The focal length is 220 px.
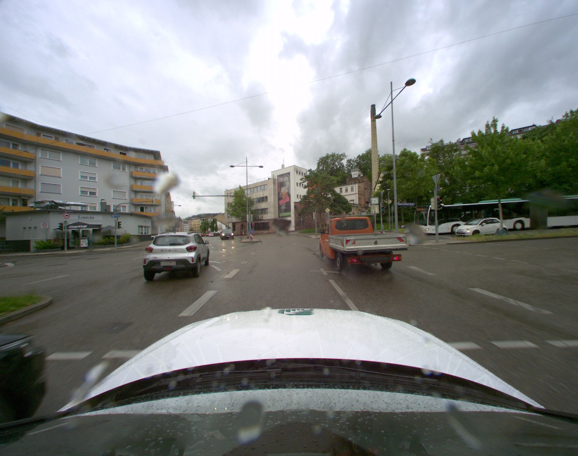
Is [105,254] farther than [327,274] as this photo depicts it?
Yes

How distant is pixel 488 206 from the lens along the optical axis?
802 inches

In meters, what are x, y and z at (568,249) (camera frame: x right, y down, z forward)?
(12.38, 1.00, 9.74)

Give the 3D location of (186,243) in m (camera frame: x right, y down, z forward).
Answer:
(-3.22, 0.51, 6.52)

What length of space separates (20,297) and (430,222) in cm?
2465

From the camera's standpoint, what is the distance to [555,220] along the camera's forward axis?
802 inches

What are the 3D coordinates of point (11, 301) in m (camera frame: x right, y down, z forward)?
(-5.48, 1.45, 4.21)

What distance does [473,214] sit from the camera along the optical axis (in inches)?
899

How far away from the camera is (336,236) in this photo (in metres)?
7.50

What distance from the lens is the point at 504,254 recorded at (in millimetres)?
9308

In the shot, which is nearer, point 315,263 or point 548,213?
point 315,263

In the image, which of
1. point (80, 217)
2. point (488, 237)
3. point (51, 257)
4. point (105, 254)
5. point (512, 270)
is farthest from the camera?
point (80, 217)

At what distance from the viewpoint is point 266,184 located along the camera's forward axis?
200ft

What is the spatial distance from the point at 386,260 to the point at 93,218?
35.6m

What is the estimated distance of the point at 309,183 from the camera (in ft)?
137

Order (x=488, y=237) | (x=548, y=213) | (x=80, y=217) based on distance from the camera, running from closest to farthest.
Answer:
(x=488, y=237)
(x=548, y=213)
(x=80, y=217)

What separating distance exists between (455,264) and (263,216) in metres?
55.6

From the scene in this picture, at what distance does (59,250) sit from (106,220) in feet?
19.7

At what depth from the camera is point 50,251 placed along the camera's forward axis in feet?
76.5

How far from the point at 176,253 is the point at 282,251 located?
784 centimetres

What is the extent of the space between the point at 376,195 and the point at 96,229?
45.4 metres

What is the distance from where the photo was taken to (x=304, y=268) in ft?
26.1

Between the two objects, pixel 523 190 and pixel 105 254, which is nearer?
pixel 105 254
